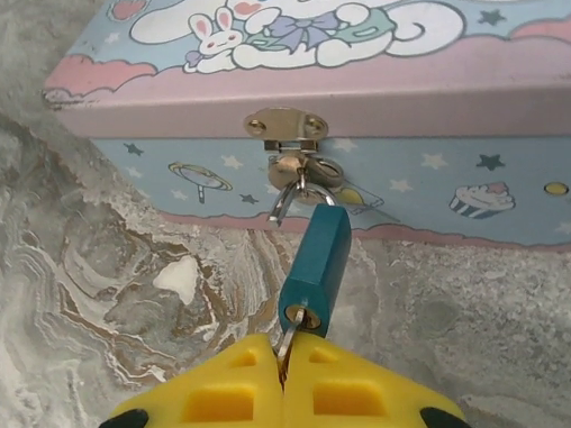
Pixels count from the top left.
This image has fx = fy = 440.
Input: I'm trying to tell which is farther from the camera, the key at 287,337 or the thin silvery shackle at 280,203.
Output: thin silvery shackle
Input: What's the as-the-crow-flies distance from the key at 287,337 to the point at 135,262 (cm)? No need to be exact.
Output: 12
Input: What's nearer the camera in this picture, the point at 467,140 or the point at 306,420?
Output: point at 306,420
